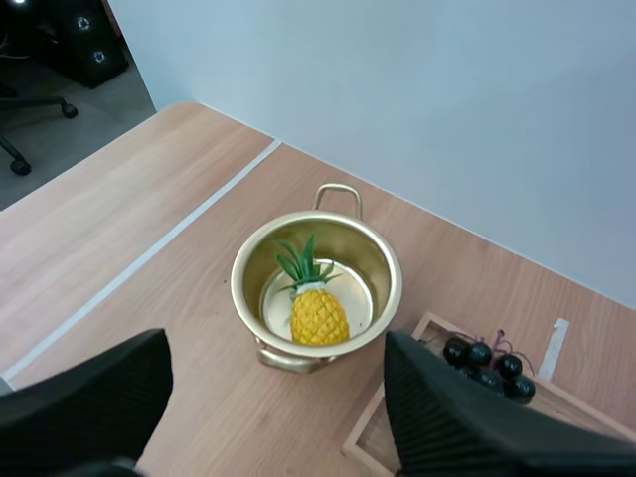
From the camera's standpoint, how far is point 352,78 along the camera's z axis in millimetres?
445

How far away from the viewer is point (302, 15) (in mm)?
426

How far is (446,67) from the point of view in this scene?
369 millimetres

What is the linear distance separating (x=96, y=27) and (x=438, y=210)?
2.288 metres

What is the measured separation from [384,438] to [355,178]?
0.346m

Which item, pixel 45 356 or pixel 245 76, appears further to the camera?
pixel 245 76

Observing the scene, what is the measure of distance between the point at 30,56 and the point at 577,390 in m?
2.821

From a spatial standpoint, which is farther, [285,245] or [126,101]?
[126,101]

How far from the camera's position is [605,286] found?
1.422 feet

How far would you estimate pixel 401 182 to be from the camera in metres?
0.515

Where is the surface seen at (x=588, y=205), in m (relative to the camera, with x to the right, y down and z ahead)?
(0.268, -0.037, 0.381)

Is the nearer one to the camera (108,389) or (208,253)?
(108,389)

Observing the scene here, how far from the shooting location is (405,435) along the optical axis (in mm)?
93

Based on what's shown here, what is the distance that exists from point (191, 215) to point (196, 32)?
0.889ft

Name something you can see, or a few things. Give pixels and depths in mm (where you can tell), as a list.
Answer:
- grapes [485,360]: 343 mm
- pot [316,260]

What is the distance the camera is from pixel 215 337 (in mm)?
414

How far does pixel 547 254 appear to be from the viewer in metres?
0.453

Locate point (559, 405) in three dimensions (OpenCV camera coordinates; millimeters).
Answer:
(225, 154, 359)
